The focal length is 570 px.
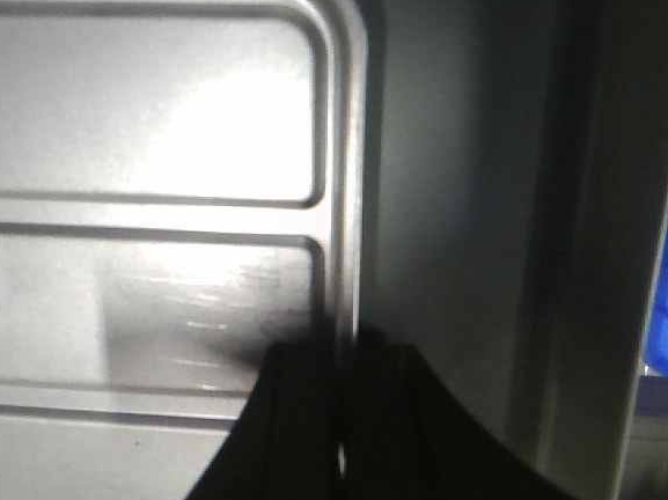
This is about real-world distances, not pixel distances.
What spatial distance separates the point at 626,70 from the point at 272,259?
75 millimetres

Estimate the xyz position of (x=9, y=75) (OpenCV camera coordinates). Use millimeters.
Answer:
(-62, -33, 109)

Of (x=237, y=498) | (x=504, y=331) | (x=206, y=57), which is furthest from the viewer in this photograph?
(x=504, y=331)

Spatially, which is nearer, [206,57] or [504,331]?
[206,57]

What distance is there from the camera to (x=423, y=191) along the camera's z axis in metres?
0.116

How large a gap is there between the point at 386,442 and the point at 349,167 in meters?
0.050

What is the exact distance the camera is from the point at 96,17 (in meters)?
0.103

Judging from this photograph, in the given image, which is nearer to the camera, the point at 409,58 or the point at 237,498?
the point at 237,498

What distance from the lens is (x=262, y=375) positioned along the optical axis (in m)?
0.103

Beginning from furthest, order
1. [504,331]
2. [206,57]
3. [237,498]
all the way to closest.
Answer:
[504,331] → [206,57] → [237,498]

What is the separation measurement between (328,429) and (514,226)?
0.057 m

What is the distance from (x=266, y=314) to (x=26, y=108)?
62mm

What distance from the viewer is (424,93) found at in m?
0.109

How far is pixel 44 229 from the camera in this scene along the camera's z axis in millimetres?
119

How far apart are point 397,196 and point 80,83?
65mm

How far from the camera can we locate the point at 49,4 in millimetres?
103

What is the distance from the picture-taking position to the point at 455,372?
0.129m

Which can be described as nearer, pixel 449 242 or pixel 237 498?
pixel 237 498

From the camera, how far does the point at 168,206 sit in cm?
11.5

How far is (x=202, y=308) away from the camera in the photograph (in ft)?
0.401

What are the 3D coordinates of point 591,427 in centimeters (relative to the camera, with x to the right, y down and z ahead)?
(5.3, 3.7, 12.1)

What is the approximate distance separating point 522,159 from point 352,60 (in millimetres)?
39

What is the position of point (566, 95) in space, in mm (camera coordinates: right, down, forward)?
(44, -29, 108)
